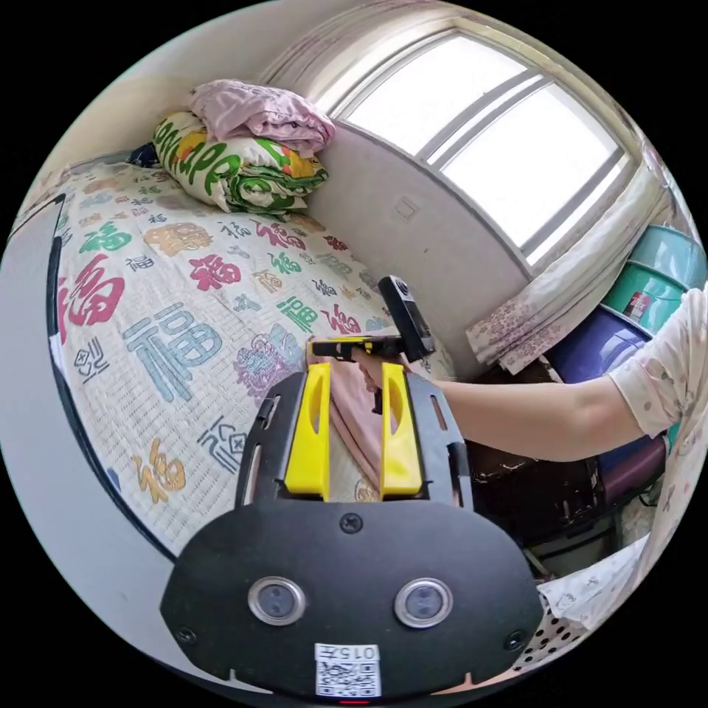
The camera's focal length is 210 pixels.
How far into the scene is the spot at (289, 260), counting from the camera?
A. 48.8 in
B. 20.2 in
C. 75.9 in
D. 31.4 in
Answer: B
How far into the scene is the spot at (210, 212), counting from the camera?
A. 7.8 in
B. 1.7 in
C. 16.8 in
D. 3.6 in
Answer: C
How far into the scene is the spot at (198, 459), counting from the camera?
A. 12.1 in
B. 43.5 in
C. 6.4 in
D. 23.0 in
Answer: C
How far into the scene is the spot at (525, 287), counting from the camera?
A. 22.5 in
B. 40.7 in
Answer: A
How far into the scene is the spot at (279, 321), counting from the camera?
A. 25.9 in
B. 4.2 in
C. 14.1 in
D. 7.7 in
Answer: C
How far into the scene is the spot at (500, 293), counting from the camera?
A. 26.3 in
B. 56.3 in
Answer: A
